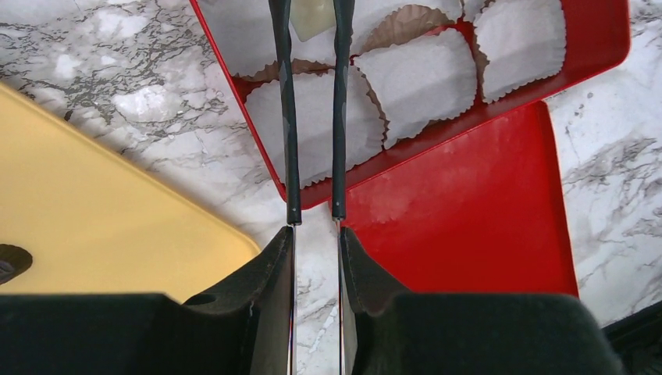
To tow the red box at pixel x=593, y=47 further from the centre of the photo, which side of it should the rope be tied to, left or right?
right
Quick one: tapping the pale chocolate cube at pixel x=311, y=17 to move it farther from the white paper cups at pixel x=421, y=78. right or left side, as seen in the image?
right
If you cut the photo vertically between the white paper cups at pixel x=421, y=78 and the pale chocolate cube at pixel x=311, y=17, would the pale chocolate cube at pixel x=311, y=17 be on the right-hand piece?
no
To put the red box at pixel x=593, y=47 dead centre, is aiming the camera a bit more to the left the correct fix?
no
